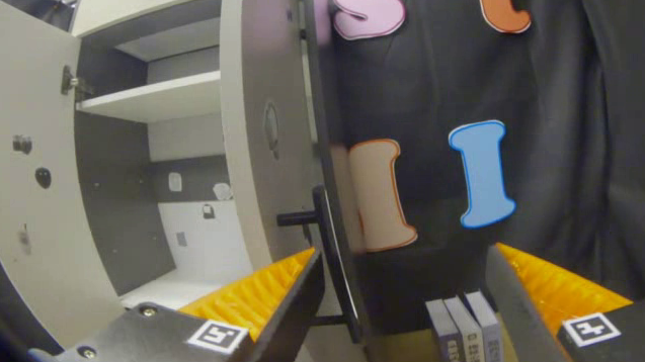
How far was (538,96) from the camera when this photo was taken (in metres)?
0.643

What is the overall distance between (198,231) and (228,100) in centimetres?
73.1

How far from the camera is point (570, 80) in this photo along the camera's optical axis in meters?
0.593

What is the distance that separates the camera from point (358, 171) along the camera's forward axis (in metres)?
0.739

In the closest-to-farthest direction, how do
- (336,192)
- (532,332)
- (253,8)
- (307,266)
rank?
1. (532,332)
2. (307,266)
3. (253,8)
4. (336,192)

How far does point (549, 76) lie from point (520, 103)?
12.1 centimetres

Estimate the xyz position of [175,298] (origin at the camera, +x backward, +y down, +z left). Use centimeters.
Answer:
(-68.3, 33.9, 36.9)

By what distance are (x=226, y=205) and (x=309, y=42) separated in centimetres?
54.4

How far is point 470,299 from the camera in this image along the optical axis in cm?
55.7

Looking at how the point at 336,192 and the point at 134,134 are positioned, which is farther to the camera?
the point at 134,134

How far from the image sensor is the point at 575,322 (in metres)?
0.067

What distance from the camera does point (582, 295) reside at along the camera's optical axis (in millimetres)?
83

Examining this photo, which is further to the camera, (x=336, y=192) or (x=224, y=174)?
(x=224, y=174)

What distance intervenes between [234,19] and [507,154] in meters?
0.710

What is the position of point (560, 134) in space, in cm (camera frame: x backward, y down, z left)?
(-62.0, -10.3, -57.2)

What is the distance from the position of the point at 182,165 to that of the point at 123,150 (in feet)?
0.568

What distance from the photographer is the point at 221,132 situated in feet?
2.573

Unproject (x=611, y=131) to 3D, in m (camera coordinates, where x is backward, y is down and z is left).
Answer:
(-0.572, -0.102, -0.727)

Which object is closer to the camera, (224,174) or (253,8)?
(253,8)

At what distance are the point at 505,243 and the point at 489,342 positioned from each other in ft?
1.191

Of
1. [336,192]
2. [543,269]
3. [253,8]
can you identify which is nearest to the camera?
[543,269]

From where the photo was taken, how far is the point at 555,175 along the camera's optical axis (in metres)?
0.636

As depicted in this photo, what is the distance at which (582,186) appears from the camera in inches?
24.50
